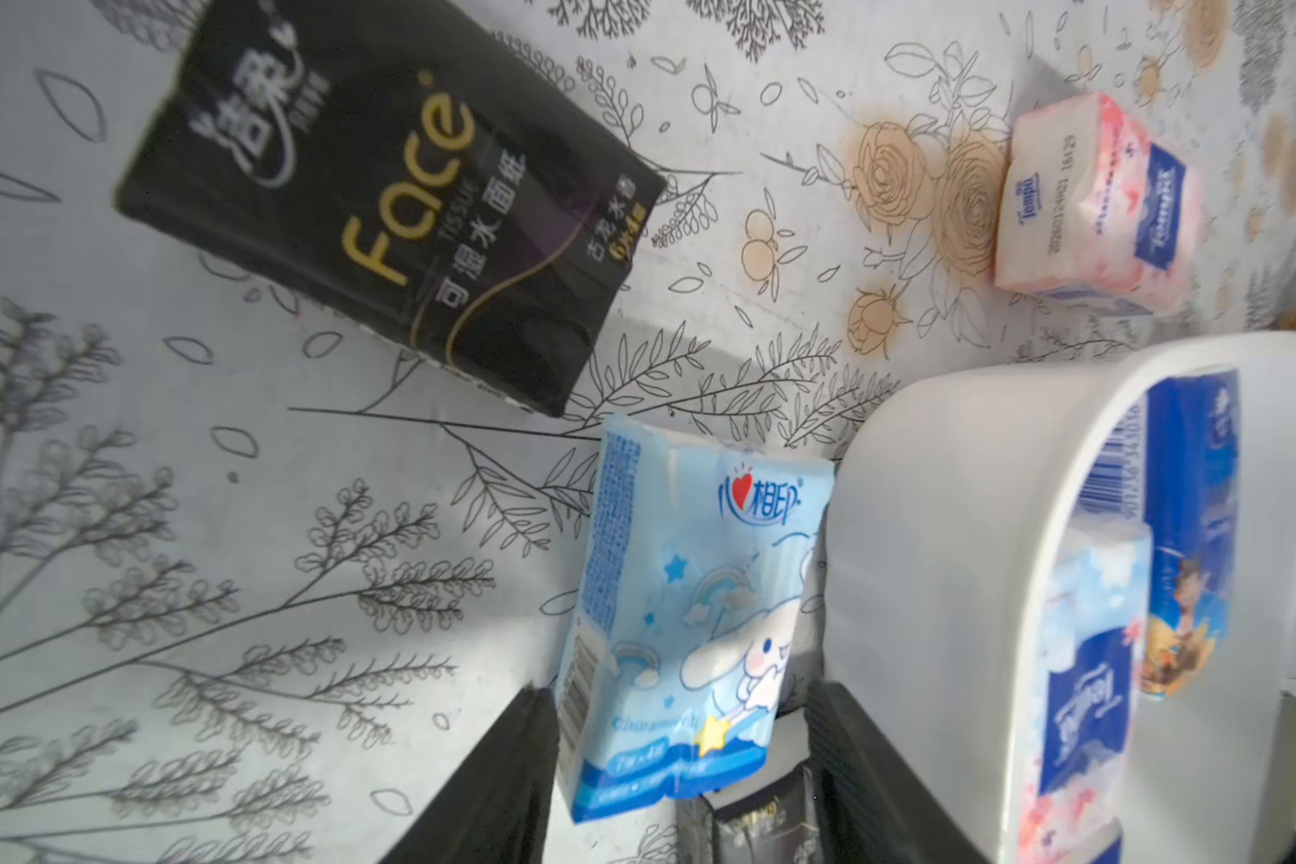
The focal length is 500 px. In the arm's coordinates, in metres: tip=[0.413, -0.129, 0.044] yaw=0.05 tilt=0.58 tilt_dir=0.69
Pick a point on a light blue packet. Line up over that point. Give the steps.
Light blue packet: pixel (700, 606)
Where the gripper would land: (664, 695)
Gap right in the picture ≈ 0.007 m
Gap up in the picture ≈ 0.017 m
Picture right, in the arm's axes = (cos(yaw), sin(yaw)) = (cos(0.05), sin(0.05)) = (0.999, 0.050)
Picture up, in the arm's axes = (-sin(yaw), cos(yaw)) = (-0.050, 0.999)
Move = gap right · picture right + gap up · picture up = 0.007 · (0.999, 0.050) + 0.017 · (-0.050, 0.999) = (0.006, 0.017) m
Goal = tip + move = (0.413, -0.129) + (0.006, 0.017) = (0.419, -0.112) m
Distance to move = √(0.006² + 0.017²) = 0.018 m
Lined up already (within 0.02 m)? 0.018 < 0.02, so yes
